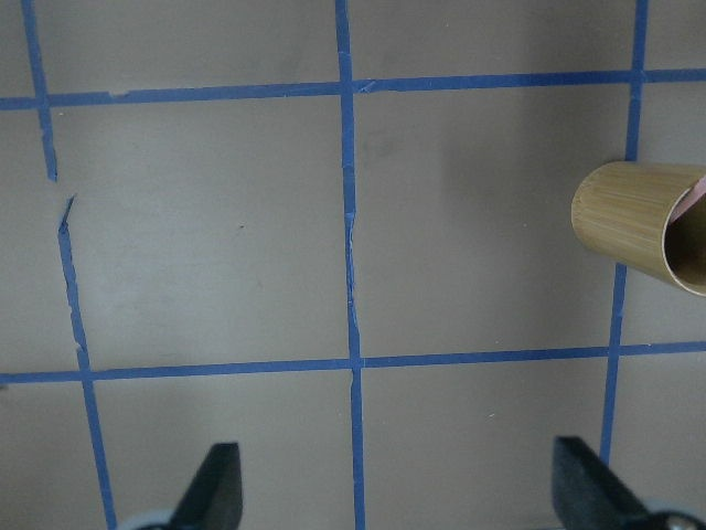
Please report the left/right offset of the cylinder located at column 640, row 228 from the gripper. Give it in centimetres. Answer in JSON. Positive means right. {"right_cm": 17.7}
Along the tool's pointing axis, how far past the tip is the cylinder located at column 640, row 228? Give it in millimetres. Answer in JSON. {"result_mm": 190}
